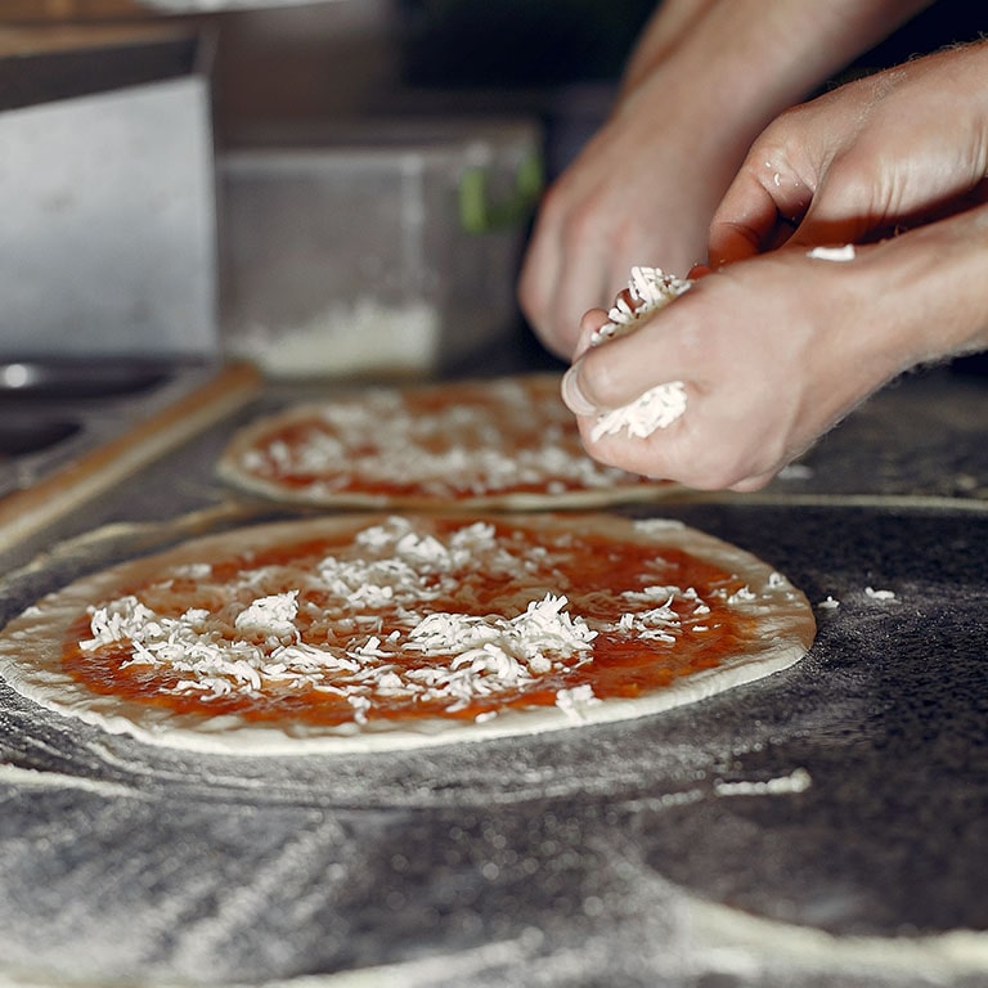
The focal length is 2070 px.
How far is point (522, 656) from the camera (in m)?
0.751
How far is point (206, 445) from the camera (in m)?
1.110
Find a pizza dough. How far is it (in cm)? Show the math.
Location: (430, 452)
Opposite edges: (229, 448), (677, 486)
Size in pixels = √((677 − 229)² + (486 − 448)²) = 450 px
True size ≈ 23.0 cm
Distance = focal length × true size ÷ size in pixels = 2070 × 23.0 ÷ 450 = 105.8 cm
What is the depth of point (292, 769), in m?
0.694
